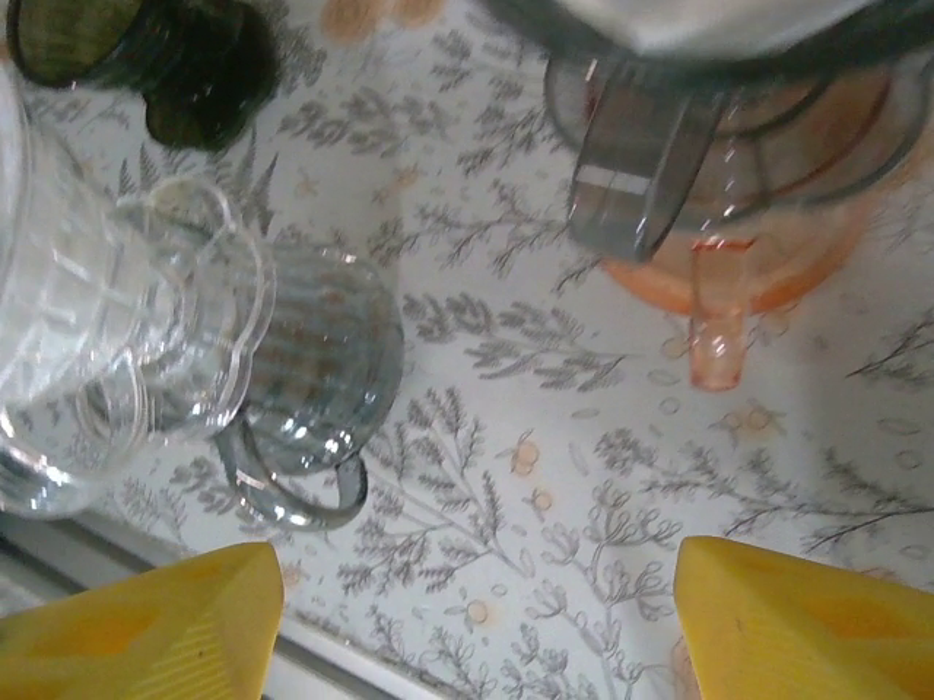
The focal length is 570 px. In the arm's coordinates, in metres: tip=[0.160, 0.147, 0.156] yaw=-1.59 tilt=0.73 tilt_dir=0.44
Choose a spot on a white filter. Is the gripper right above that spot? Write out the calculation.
White filter: pixel (657, 28)
Going straight down, the gripper lands at: (610, 505)
Error right in the picture ≈ 0.036 m
Error up in the picture ≈ 0.067 m
Picture right, in the arm's axes = (cos(yaw), sin(yaw)) = (cos(-1.59), sin(-1.59)) = (-0.019, -1.000)
Picture up, in the arm's axes = (-sin(yaw), cos(yaw)) = (1.000, -0.019)
Move = error right × picture right + error up × picture up = 0.036 × (-0.019, -1.000) + 0.067 × (1.000, -0.019) = (0.066, -0.037) m
Goal = tip + move = (0.160, 0.147) + (0.066, -0.037) = (0.226, 0.110) m
Distance to move = √(0.066² + (-0.037)²) = 0.076 m
Lined up (within 0.02 m)? 0.076 ≥ 0.02, so no
